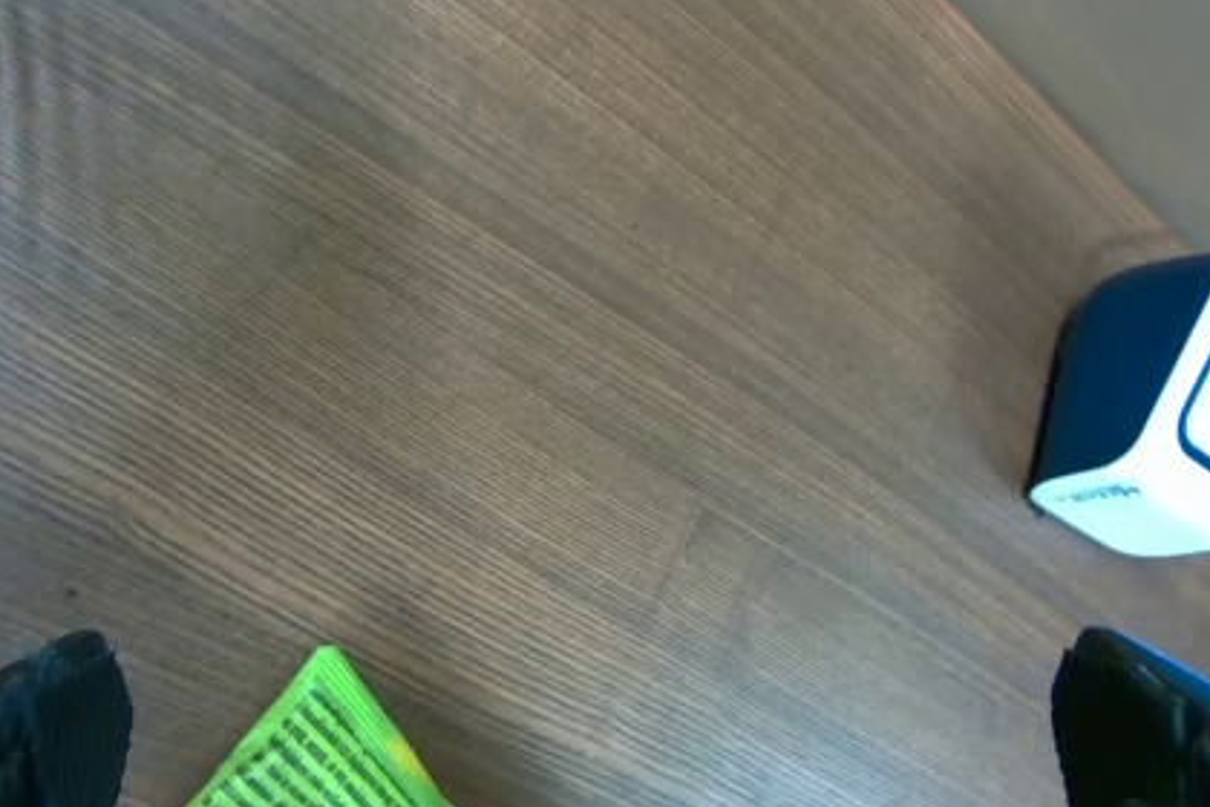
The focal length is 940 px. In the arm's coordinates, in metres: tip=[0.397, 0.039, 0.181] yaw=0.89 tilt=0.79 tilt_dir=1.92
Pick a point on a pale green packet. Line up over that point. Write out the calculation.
Pale green packet: pixel (321, 796)
Spot straight below the gripper: (275, 590)
Offset right in the picture ≈ 0.009 m
Offset up in the picture ≈ -0.048 m
Picture right, in the arm's axes = (cos(yaw), sin(yaw)) = (cos(0.89), sin(0.89)) = (0.629, 0.777)
Picture up, in the arm's axes = (-sin(yaw), cos(yaw)) = (-0.777, 0.629)
Move = offset right * picture right + offset up * picture up = 0.009 * (0.629, 0.777) + (-0.048) * (-0.777, 0.629) = (0.043, -0.023) m
Target = tip + move = (0.397, 0.039) + (0.043, -0.023) = (0.440, 0.016) m
Distance to move = sqrt(0.043^2 + (-0.023)^2) = 0.049 m
Lined up before moving (within 0.02 m)? 0.049 >= 0.02, so no
